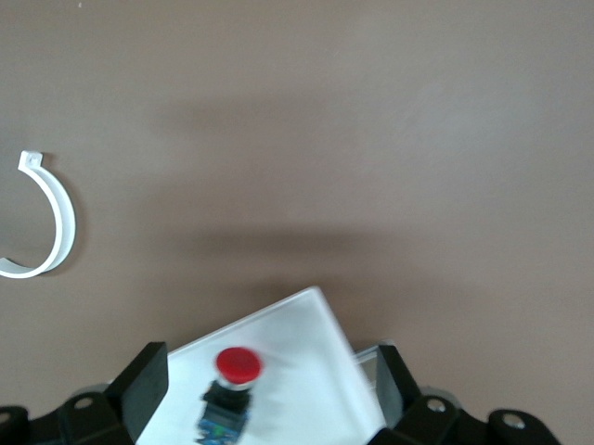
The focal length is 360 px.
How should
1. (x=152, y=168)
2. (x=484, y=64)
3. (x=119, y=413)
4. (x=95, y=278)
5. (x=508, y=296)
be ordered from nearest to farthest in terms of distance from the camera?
(x=119, y=413), (x=484, y=64), (x=508, y=296), (x=152, y=168), (x=95, y=278)

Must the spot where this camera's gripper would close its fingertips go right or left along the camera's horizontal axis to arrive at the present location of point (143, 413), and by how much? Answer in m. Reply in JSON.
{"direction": "left", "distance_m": 0.045}

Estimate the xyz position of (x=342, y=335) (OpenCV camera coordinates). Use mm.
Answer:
(54, 137, 441)

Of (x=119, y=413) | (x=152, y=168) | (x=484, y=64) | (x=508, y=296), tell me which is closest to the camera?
(x=119, y=413)

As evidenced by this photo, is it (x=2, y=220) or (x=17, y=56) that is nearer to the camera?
(x=17, y=56)

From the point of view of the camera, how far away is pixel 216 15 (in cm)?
41.8

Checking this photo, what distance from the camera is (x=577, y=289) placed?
1.271ft

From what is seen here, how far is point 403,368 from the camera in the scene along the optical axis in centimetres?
12.8

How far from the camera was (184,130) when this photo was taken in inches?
17.42

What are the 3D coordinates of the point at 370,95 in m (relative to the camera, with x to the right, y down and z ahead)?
(0.080, -0.143, 0.399)

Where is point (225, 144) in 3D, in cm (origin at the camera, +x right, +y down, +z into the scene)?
(-9.0, -9.7, 43.6)

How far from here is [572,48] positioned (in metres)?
0.359

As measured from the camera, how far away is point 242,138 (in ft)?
1.415

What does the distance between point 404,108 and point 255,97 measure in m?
0.171

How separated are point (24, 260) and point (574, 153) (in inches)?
27.67

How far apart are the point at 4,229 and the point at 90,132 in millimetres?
199

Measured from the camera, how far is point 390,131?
40.0 centimetres

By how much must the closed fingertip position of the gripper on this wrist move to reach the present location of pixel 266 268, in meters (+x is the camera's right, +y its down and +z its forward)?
(-0.029, -0.005, 0.283)

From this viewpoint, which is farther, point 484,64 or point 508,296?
point 508,296

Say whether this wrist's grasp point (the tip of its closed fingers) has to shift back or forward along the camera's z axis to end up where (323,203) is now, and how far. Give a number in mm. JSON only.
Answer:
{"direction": "forward", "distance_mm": 261}

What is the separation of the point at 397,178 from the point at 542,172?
0.492 feet

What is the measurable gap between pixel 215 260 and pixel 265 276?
0.068 meters

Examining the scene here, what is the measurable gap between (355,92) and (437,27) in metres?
0.107

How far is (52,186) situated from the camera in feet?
1.540

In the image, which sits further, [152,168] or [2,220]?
[2,220]

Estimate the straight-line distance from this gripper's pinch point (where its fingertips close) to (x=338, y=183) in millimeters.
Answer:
282

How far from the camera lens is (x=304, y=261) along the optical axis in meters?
0.437
